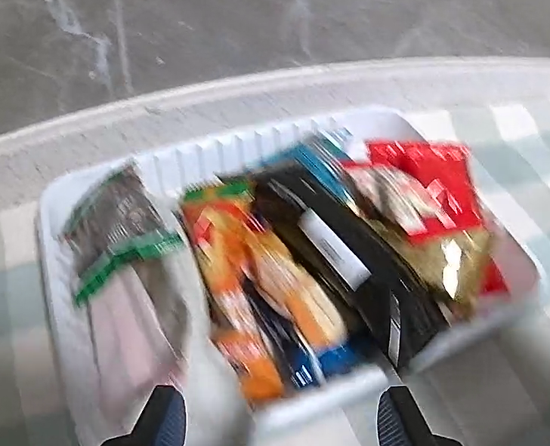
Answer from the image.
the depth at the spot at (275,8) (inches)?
13.2 inches
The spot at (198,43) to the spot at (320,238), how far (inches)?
7.2 inches
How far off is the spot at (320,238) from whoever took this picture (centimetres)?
25.9 centimetres
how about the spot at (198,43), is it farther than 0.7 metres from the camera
nope
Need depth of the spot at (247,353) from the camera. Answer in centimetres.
24.3 centimetres
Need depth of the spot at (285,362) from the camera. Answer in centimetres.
24.7 centimetres
